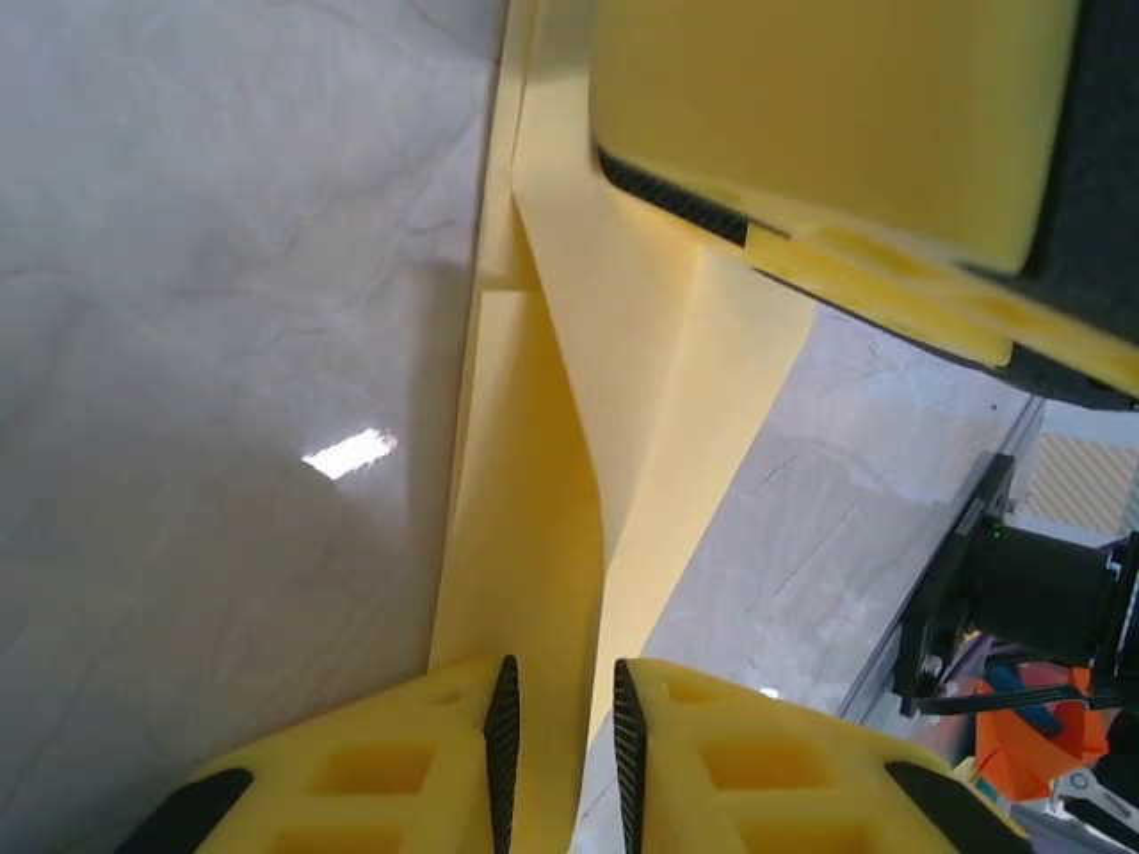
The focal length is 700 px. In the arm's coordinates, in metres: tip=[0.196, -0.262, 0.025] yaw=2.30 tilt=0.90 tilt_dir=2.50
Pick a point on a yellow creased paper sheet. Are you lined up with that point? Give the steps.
Yellow creased paper sheet: at (630, 354)
Going straight down, the gripper lands at: (516, 668)
Offset right in the picture ≈ 0.023 m
Offset up in the picture ≈ 0.041 m
Picture right, in the arm's axes = (cos(yaw), sin(yaw)) = (cos(2.30), sin(2.30)) = (-0.666, 0.746)
Picture up, in the arm's axes = (-sin(yaw), cos(yaw)) = (-0.746, -0.666)
Move = offset right · picture right + offset up · picture up = 0.023 · (-0.666, 0.746) + 0.041 · (-0.746, -0.666) = (-0.046, -0.010) m
New position = tip + move = (0.196, -0.262) + (-0.046, -0.010) = (0.150, -0.272) m
Distance to move = √((-0.046)² + (-0.010)²) = 0.047 m
Lined up (within 0.02 m)? 0.047 ≥ 0.02, so no
